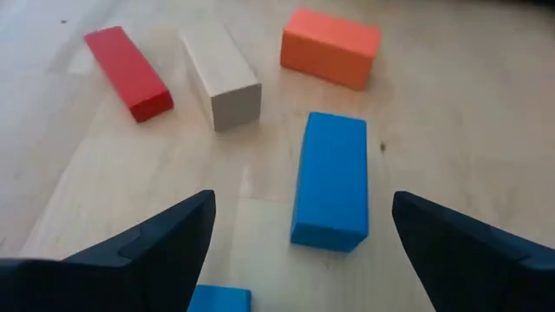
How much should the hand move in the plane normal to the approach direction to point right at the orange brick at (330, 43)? 20 mm to the right; 63 mm up.
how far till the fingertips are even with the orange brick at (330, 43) About 87 mm.
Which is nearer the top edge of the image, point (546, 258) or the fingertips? The fingertips.
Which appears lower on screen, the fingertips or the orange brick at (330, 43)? The fingertips.
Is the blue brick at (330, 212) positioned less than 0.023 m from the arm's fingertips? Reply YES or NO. YES.
